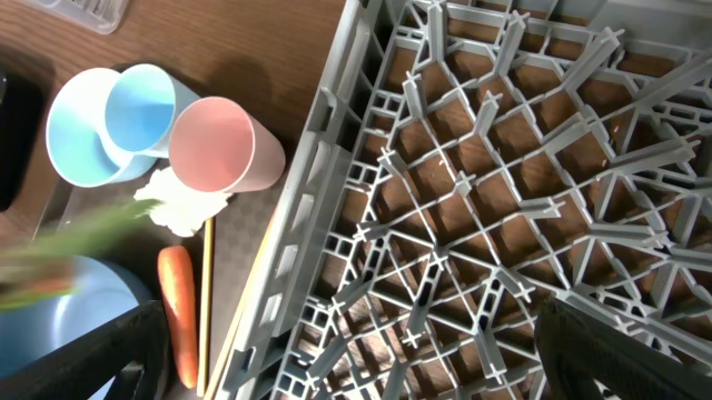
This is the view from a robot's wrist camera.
From where the picture was taken, the point at (296, 269) is about 0.29 m away.
The additional distance from the camera to the point at (259, 69), beyond the point at (412, 268), is 0.05 m.
Along the camera's viewing axis, the point at (587, 332) is 0.07 m out.
Depth comparison of the point at (678, 348) and the point at (100, 167): the farther is the point at (100, 167).
In this image, the depth of the point at (563, 69) is roughly 0.29 m.
The point at (259, 69) lies at a distance from the point at (678, 348) of about 0.42 m.
The estimated distance from the point at (412, 268) to the point at (296, 269) is 0.10 m.
